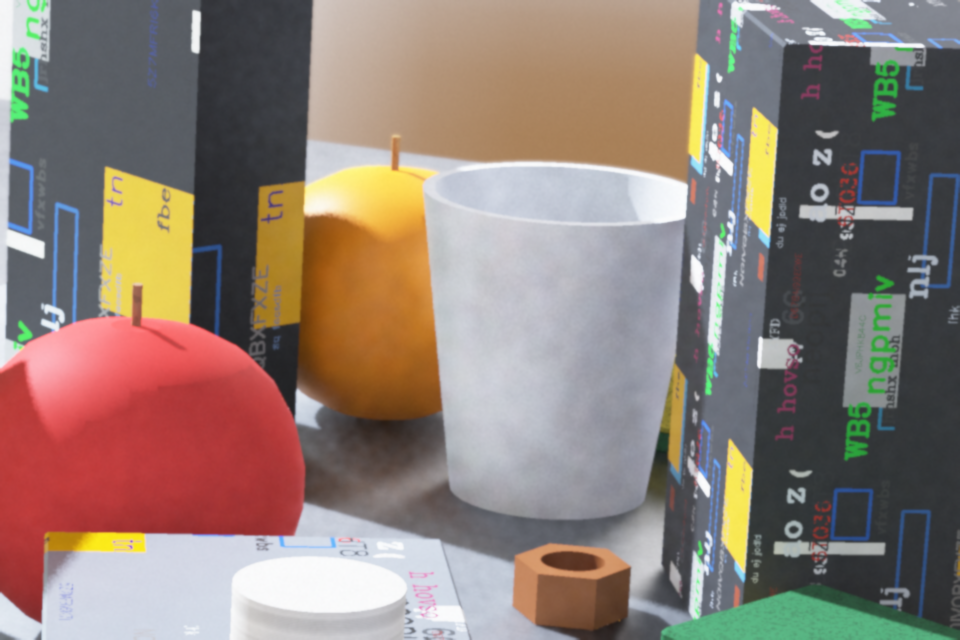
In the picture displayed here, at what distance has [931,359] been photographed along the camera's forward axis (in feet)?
2.919

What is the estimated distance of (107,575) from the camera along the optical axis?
0.829 metres

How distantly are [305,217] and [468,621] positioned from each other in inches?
7.49

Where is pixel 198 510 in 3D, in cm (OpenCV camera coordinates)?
(-6.5, 4.4, 87.8)

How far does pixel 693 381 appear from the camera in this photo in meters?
0.959

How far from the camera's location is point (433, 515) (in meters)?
1.030

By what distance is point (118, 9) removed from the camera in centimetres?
105.8

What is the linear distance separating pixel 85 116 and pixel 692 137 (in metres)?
0.201

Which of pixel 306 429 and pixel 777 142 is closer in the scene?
pixel 777 142

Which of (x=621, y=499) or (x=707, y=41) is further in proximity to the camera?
(x=621, y=499)

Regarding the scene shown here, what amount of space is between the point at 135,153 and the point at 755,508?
250mm

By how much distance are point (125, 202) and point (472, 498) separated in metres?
0.131

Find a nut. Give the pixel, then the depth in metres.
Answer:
[571,586], 0.941 metres

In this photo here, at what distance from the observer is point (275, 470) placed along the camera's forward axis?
35.18 inches

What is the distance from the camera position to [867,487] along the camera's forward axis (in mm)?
896

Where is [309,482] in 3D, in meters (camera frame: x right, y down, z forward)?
(-0.048, 0.045, 1.054)

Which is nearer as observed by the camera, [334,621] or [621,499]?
[334,621]

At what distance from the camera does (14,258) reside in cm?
111.3
